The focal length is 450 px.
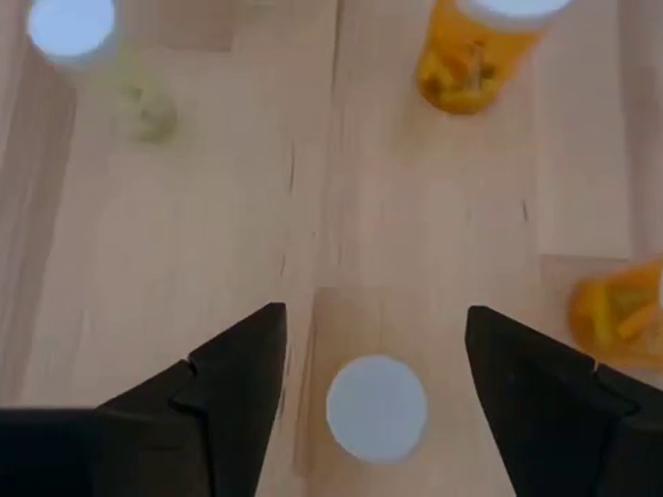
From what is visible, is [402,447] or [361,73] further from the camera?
[361,73]

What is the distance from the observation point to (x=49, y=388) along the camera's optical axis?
166mm

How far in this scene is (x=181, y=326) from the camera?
17.2 centimetres

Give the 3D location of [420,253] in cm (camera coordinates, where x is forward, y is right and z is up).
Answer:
(18.0, 3.6, -0.2)

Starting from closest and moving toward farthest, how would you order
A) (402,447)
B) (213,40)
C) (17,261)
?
(402,447) < (17,261) < (213,40)

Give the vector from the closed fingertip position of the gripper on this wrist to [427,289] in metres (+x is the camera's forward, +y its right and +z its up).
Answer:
(0.068, 0.025, 0.004)

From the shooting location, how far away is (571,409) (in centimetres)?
6.5

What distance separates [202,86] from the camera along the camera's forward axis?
0.628ft

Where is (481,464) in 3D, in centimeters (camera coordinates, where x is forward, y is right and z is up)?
(16.5, 5.6, -8.1)

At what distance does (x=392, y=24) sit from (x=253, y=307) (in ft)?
0.456

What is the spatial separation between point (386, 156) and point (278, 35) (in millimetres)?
73

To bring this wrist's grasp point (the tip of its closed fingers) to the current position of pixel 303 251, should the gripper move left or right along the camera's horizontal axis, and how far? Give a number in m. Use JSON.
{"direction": "left", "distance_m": 0.025}

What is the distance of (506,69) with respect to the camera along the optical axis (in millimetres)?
163

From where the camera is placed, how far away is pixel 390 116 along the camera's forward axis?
0.191 meters

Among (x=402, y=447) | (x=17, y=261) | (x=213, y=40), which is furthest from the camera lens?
(x=213, y=40)

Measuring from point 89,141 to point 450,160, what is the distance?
15.0 cm

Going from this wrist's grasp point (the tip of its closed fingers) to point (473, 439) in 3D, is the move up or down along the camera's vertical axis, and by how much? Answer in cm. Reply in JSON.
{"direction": "down", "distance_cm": 5.2}

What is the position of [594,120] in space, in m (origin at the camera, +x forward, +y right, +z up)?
(0.192, 0.116, 0.056)

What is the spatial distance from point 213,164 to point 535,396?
5.91 inches

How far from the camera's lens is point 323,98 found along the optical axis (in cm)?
19.2

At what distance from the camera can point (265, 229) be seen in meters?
0.180

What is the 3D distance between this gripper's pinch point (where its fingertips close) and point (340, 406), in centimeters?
2.1

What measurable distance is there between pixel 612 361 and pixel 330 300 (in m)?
0.108

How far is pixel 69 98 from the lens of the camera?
0.619 feet

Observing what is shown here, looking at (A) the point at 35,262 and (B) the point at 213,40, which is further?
(B) the point at 213,40
